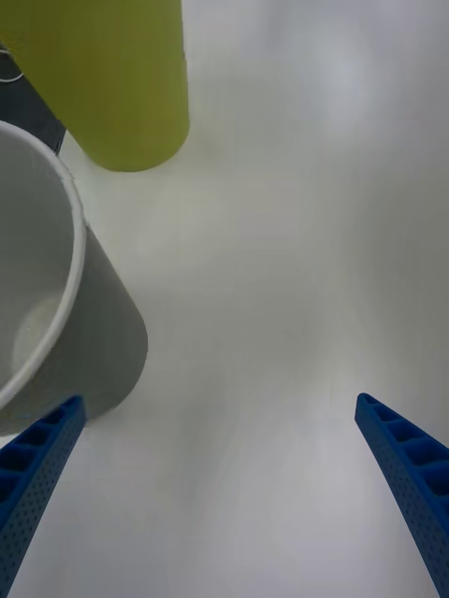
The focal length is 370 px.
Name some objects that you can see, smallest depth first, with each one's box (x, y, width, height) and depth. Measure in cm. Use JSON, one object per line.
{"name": "gray plastic cup", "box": [0, 122, 148, 312], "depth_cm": 18.3}
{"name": "yellow-green cup", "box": [0, 0, 189, 171], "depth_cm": 33.8}
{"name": "black object", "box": [0, 53, 65, 101], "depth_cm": 54.2}

